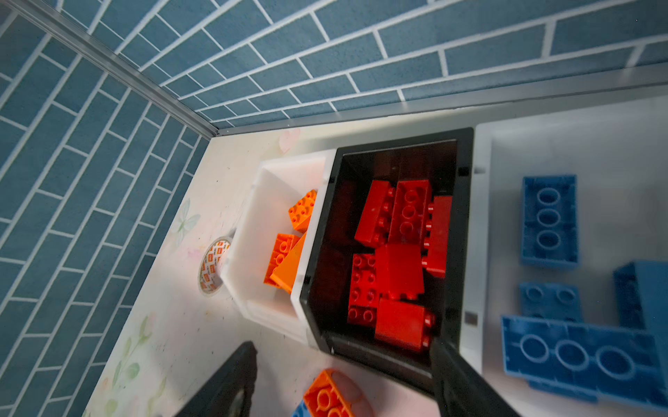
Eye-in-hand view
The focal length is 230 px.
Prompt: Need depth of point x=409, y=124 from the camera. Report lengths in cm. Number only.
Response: 30.8

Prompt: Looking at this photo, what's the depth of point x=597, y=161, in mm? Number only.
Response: 159

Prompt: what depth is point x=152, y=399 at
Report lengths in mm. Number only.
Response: 379

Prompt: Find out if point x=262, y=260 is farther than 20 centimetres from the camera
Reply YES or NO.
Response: YES

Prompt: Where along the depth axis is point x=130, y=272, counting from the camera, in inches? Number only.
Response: 22.2

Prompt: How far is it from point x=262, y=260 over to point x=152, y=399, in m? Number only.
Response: 0.313

